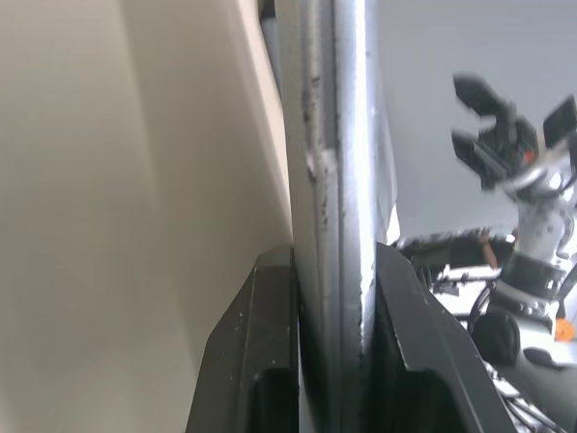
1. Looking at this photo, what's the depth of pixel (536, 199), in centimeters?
38.7
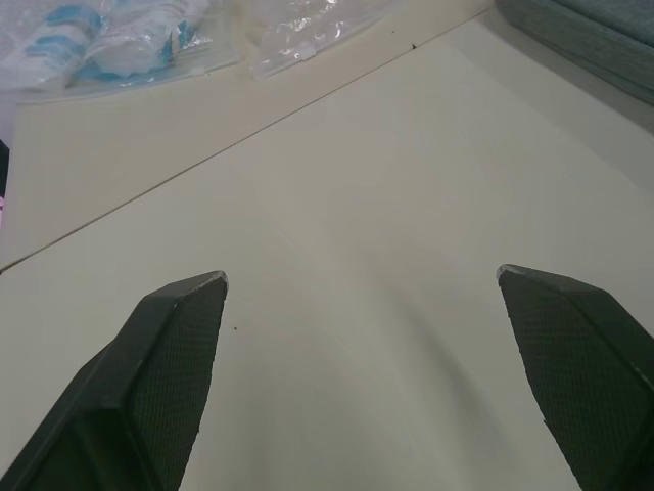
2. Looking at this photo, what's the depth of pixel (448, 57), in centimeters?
28.8
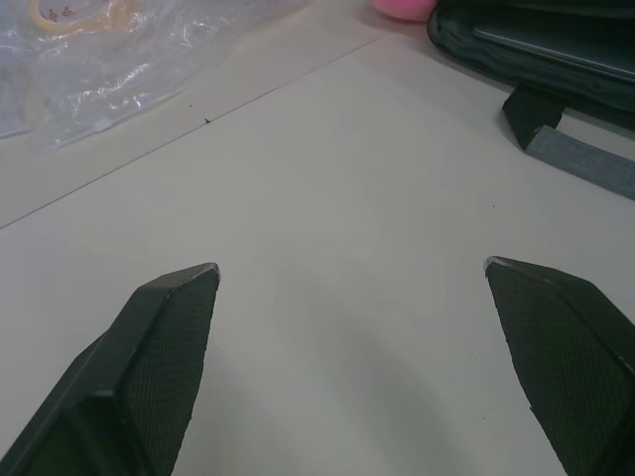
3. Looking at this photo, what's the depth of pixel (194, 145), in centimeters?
29.1
